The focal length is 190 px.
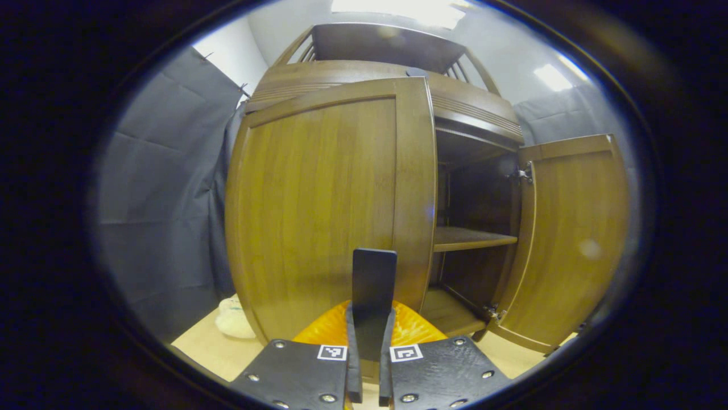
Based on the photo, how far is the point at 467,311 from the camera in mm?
424

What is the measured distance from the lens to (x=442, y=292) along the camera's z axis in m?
0.595

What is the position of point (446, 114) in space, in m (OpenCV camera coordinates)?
(0.155, -0.196, 0.268)

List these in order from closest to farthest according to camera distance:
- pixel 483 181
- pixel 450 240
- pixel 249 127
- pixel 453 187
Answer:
1. pixel 249 127
2. pixel 450 240
3. pixel 483 181
4. pixel 453 187

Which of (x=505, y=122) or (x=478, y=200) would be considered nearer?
(x=505, y=122)

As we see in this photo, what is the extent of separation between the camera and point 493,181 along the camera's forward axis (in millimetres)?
402

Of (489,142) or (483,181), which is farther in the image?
(483,181)

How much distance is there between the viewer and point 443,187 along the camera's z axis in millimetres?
663

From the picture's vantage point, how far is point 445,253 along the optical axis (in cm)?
66.2

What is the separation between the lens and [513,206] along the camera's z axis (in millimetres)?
327

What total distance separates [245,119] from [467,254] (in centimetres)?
71.2

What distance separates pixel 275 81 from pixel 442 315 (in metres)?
0.805

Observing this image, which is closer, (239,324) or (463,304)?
(239,324)

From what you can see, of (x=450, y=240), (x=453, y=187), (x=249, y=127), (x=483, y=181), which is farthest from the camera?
(x=453, y=187)

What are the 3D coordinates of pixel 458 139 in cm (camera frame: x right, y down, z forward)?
(19.9, -16.2, 31.7)

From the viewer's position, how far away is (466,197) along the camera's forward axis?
54.2cm

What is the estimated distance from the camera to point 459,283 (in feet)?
1.737

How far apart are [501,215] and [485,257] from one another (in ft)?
0.480

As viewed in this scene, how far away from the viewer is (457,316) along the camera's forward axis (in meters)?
0.408

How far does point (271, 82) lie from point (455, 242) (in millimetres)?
504

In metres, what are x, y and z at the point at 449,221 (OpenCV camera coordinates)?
(0.337, 0.058, 0.648)

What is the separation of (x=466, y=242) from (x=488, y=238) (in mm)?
80

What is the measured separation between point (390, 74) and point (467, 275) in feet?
2.196
